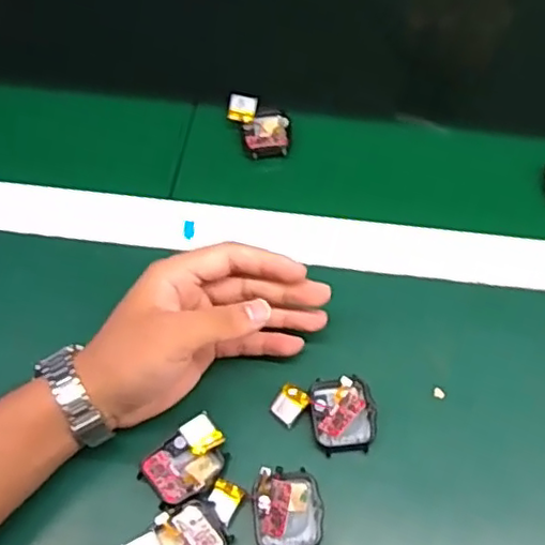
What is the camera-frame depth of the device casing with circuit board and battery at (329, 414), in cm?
40.3
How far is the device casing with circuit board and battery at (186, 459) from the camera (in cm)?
38.3
